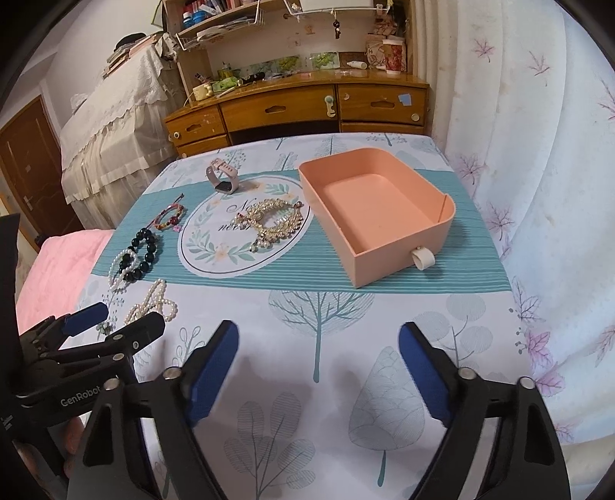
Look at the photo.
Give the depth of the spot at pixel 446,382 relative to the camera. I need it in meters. ~0.065 meters
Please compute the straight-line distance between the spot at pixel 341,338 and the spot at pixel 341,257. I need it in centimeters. ~8.0 centimeters
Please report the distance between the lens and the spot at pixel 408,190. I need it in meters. ~0.281 meters
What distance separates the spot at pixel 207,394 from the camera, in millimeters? ~70 millimeters
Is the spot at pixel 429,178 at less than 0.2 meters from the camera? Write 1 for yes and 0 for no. 0
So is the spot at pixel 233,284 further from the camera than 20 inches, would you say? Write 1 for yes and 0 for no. 0
